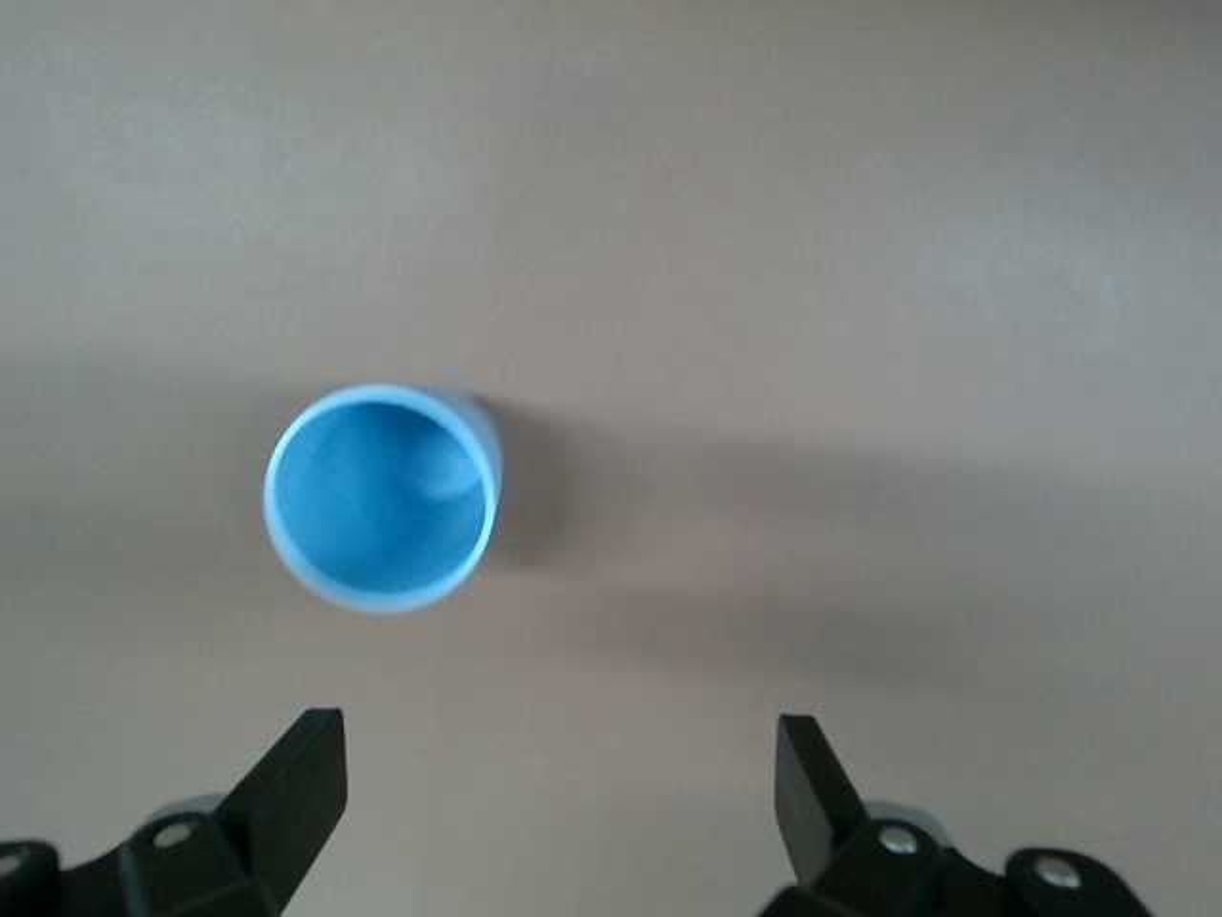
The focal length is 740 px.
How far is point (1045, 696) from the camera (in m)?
0.397
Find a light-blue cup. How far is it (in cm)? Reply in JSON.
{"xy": [384, 476], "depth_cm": 34.5}
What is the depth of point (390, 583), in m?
0.282
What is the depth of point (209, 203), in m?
0.333
